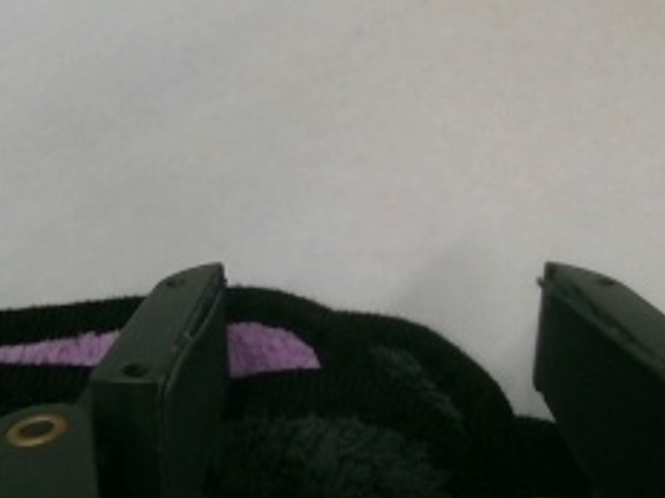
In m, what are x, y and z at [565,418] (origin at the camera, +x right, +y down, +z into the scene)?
(0.033, 0.024, 0.088)

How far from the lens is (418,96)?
14.4cm

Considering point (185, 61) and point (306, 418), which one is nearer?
point (306, 418)

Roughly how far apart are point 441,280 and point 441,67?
0.174ft

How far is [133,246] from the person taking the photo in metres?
0.13

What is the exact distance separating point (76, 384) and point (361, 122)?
0.08 m

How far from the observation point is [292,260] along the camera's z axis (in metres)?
0.13

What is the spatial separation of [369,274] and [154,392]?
0.07 meters

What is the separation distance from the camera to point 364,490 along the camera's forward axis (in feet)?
0.28

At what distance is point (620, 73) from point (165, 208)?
109 millimetres

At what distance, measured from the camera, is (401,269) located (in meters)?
0.13

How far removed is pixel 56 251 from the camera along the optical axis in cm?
12.5

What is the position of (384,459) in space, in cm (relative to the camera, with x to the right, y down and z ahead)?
(0.7, 3.0, 8.7)

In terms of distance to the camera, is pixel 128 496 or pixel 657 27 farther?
pixel 657 27

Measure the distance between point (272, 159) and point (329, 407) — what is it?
0.208ft

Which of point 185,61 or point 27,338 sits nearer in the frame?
point 27,338

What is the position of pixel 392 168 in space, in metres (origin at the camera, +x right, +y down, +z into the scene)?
(0.013, -0.017, 0.136)

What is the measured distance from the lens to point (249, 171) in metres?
0.13

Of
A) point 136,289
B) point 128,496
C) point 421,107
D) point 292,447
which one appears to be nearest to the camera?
point 128,496

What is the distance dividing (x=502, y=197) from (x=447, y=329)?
3.3 cm

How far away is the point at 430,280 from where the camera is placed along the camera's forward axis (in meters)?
0.13

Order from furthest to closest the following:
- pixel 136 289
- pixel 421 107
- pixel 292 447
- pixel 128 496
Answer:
1. pixel 421 107
2. pixel 136 289
3. pixel 292 447
4. pixel 128 496

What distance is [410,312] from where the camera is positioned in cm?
12.3
